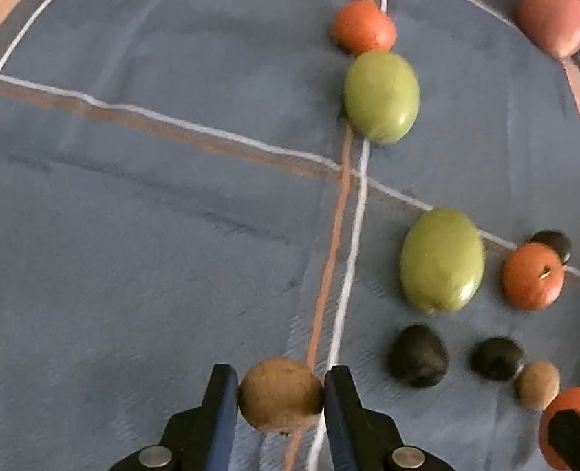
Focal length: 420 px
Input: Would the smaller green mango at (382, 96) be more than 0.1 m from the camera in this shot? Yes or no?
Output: Yes.
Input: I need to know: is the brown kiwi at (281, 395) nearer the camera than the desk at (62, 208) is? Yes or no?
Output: Yes.
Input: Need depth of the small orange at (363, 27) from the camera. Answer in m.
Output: Approx. 0.22 m.
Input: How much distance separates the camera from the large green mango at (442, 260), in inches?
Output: Approx. 7 in.
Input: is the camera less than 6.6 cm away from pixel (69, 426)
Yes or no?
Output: No.
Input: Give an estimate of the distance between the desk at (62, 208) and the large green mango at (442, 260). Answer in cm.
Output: Approx. 16 cm.
